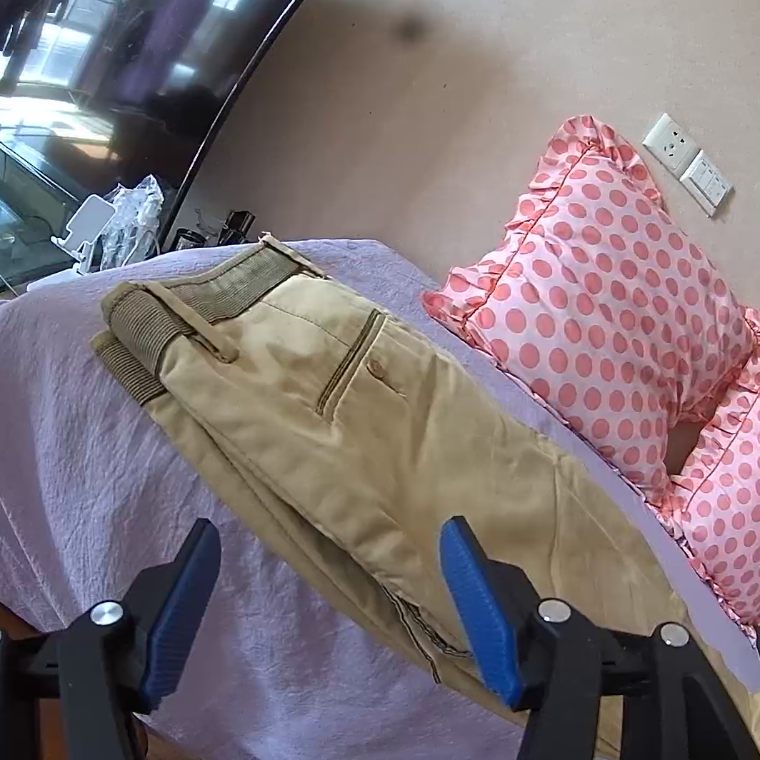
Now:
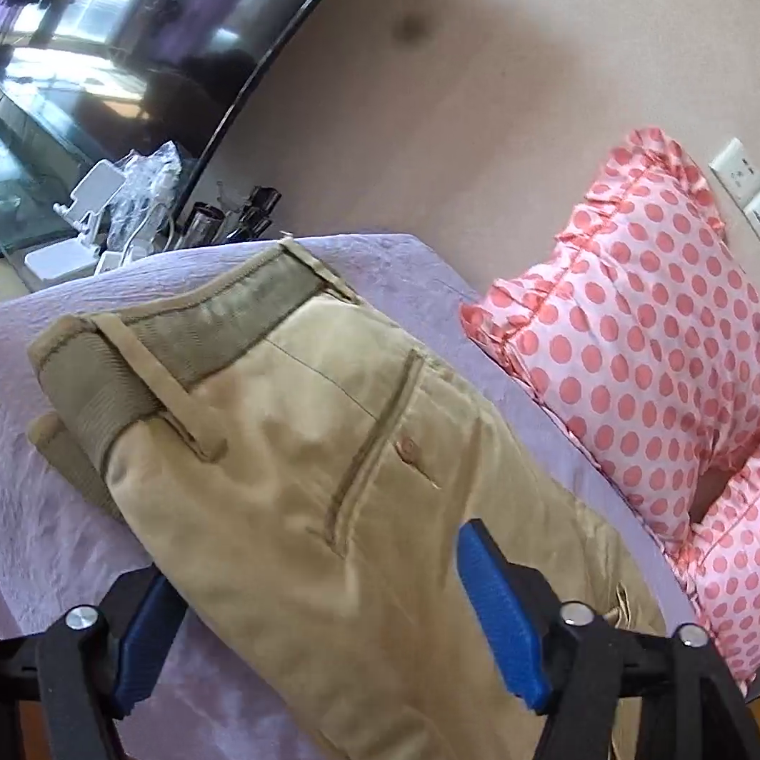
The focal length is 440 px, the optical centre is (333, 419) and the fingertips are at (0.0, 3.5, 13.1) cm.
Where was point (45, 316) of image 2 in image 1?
[96, 288]
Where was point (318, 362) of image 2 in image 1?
[302, 312]
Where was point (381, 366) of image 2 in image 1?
[350, 315]
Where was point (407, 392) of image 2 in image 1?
[373, 333]
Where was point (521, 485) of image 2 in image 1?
[477, 406]
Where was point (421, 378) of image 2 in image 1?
[383, 325]
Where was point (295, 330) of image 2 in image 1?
[282, 294]
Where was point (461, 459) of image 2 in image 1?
[421, 381]
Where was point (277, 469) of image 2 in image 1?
[278, 369]
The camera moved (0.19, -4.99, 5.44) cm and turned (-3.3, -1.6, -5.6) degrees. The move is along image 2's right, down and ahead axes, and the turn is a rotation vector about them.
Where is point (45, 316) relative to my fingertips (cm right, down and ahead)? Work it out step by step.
Same point in image 1: (96, 288)
Lens distortion: too large to triangulate
Depth by eye ≈ 13.9 cm
Right of the camera ≈ -11.0 cm
Down from the camera ≈ -4.0 cm
Offset = (right, down, depth) - fingertips = (-11.0, -4.0, 13.9) - (0.0, 3.5, 13.1) = (-11.0, -7.5, 0.8) cm
Would the fingertips close on that exact spot? no
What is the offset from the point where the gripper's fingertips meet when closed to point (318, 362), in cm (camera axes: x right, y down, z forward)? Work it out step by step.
Same point in image 1: (302, 312)
Lens distortion: small
Without the rotation = (302, 312) rotated by (3.3, 1.6, 5.6) degrees = (326, 283)
Disparity in y = 283 - 362 = -79 px
Pixels from centre = 283 - 419 = -136 px
Depth = (focal length · move down - pixels from centre · move ahead) / disparity = (440 · (-4.99) - (-136) · 5.44) / (-79) = (-2195.6 - (-739.84)) / (-79) = -1455.76 / (-79) = 18.4 cm
Right of the camera = (x - centre x) · depth / focal length = (318 - 333) · 18.4 / 440 = -0.6 cm
Down from the camera = (y - centre y) · depth / focal length = (362 - 419) · 18.4 / 440 = -2.4 cm
Offset = (right, down, depth) - fingertips = (-0.6, -2.4, 18.4) - (0.0, 3.5, 13.1) = (-0.6, -5.9, 5.3) cm
Would the fingertips close on that exact spot? no
